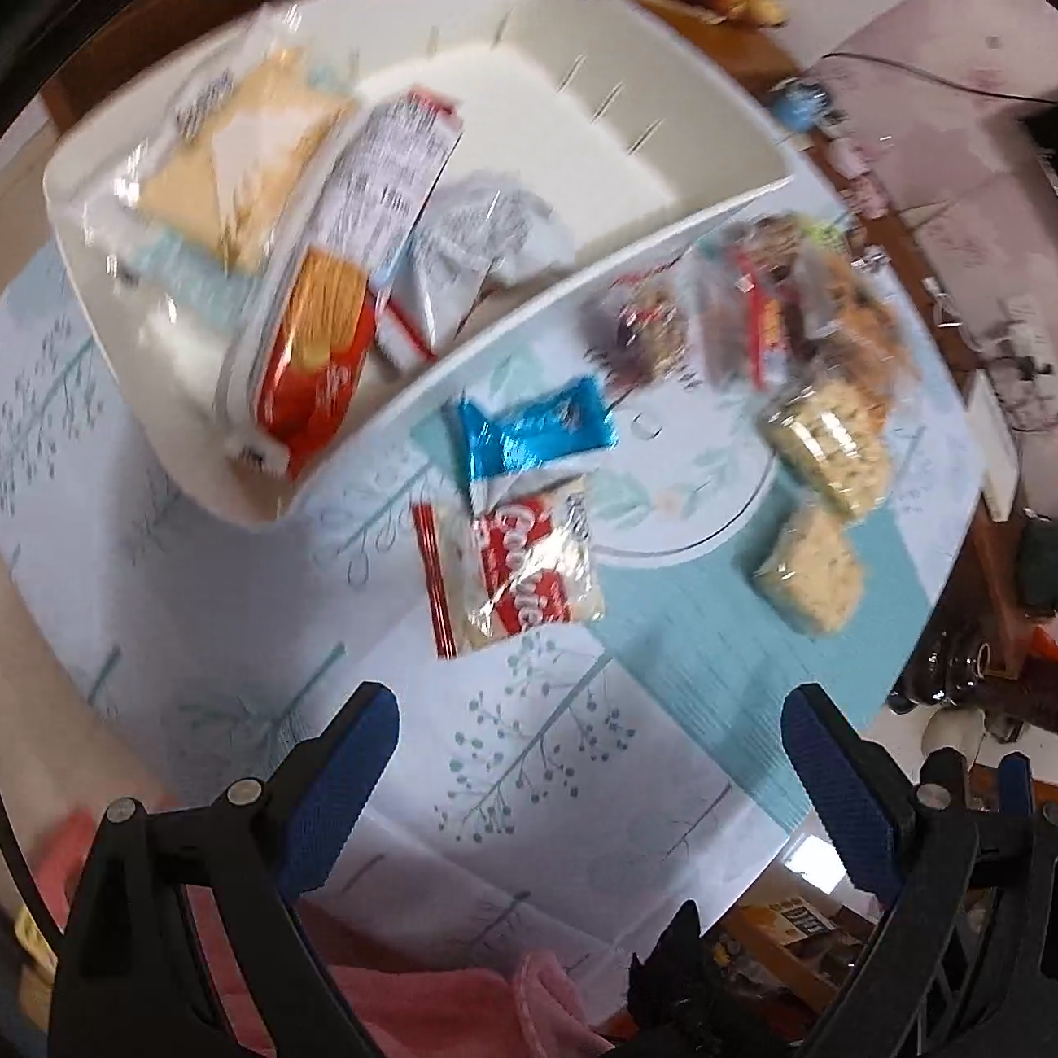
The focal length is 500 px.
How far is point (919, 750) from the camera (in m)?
1.488
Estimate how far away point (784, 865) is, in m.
1.315
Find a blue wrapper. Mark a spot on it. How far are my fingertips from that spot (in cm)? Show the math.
Where the fingertips would meet: pixel (583, 683), depth ≈ 13.1 cm
Blue wrapper: pixel (553, 439), depth ≈ 24.1 cm
Ahead = object depth - fingertip depth = 24.1 - 13.1 = 11.0 cm
Right of the fingertips ≈ -1.5 cm
Down from the fingertips ≈ -9.0 cm
Total distance = √(ahead² + right² + down²) = √(11.0² + (-1.5)² + (-9.0)²) = 14.3 cm
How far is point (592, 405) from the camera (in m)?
0.251
